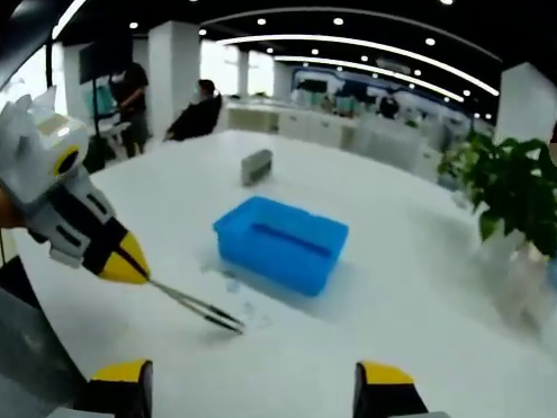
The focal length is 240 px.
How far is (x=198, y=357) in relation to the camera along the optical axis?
7.76 inches

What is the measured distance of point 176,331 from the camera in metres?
0.22

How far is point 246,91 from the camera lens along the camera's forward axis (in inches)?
208.82

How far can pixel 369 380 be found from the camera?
0.07 metres

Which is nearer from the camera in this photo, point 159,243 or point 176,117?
point 159,243

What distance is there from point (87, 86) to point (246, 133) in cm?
360.4

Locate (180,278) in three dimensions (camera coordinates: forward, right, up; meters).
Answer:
(0.290, -0.131, -0.092)

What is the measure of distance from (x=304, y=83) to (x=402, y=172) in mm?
4592

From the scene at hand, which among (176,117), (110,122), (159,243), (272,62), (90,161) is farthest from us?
(272,62)

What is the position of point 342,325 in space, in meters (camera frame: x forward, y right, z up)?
(0.257, 0.081, -0.137)

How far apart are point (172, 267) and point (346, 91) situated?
5.35 metres

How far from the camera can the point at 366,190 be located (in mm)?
652

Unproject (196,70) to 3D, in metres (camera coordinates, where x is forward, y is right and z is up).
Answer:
(3.284, -1.245, 2.337)

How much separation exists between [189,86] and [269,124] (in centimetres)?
144.9

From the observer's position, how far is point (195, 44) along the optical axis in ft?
9.85

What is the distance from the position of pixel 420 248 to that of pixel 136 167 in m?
0.82

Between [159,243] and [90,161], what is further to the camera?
[90,161]

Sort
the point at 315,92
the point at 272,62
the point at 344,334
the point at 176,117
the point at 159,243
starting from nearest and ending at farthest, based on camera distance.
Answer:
1. the point at 344,334
2. the point at 159,243
3. the point at 176,117
4. the point at 315,92
5. the point at 272,62

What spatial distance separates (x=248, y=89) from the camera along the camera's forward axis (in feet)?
17.37

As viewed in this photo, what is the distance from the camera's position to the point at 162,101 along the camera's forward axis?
3.20 meters

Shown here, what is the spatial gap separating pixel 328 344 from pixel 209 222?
0.953 ft

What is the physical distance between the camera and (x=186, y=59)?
300.2 centimetres

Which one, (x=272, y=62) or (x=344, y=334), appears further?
(x=272, y=62)
